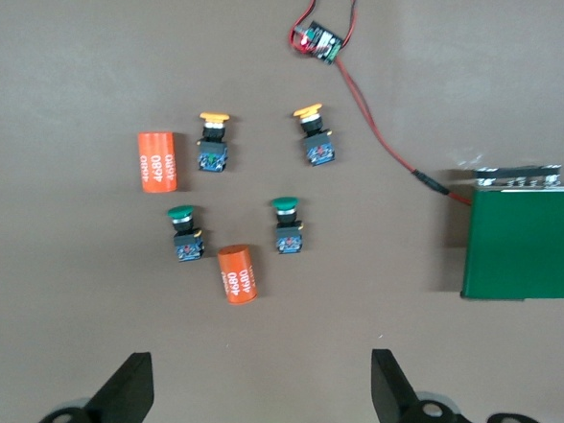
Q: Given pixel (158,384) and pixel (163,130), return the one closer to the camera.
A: Pixel (163,130)
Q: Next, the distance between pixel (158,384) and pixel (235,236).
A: Around 30.0 centimetres
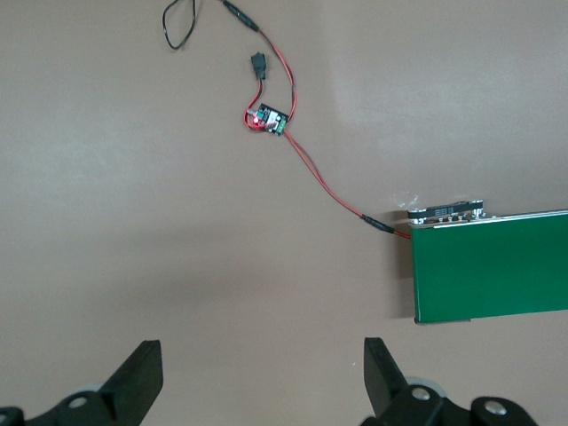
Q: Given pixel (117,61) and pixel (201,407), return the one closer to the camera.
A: Pixel (117,61)
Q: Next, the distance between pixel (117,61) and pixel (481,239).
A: Around 62.6 centimetres
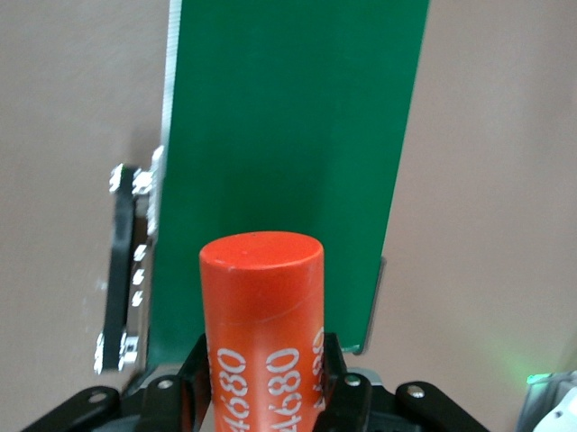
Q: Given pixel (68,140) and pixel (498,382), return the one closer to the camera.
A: Pixel (68,140)
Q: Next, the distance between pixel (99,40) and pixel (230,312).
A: Around 21.1 centimetres
